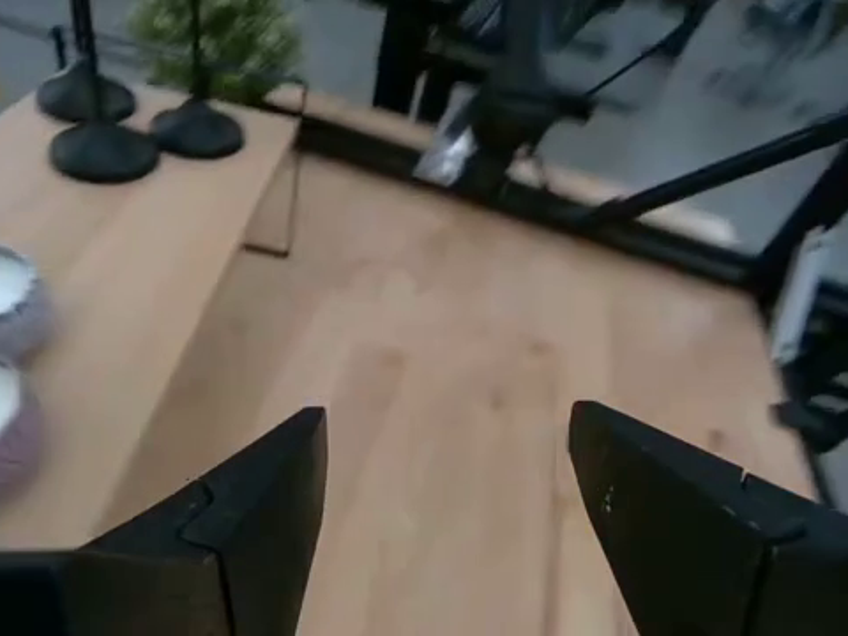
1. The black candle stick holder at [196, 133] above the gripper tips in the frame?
yes
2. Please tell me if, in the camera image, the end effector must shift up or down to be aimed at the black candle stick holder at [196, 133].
up
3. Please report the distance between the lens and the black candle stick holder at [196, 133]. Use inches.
16.0
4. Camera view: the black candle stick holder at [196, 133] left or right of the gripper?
left
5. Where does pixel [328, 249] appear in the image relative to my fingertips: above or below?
above
